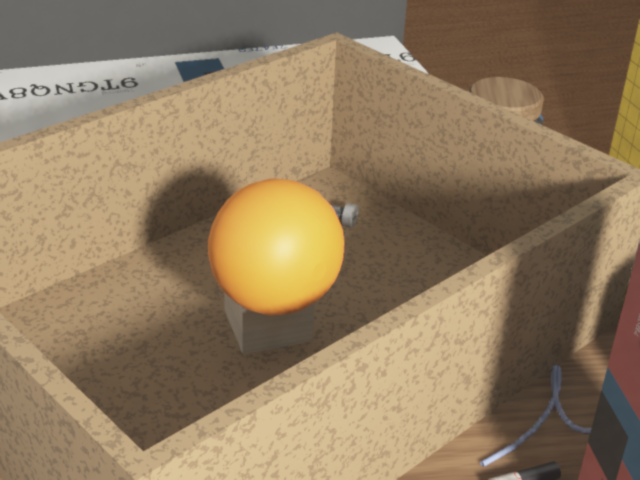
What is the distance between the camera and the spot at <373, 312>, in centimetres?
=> Approximately 71.6 cm.
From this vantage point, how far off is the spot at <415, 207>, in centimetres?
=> Approximately 82.2 cm.
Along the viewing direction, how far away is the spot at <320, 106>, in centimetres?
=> Approximately 84.3 cm.
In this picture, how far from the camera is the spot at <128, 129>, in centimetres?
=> Approximately 71.3 cm.
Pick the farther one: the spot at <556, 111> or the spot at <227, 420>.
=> The spot at <556, 111>.
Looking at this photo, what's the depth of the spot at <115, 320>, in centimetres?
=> Approximately 69.8 cm.
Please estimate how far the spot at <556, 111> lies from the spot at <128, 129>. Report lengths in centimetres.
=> Approximately 250.8 cm.
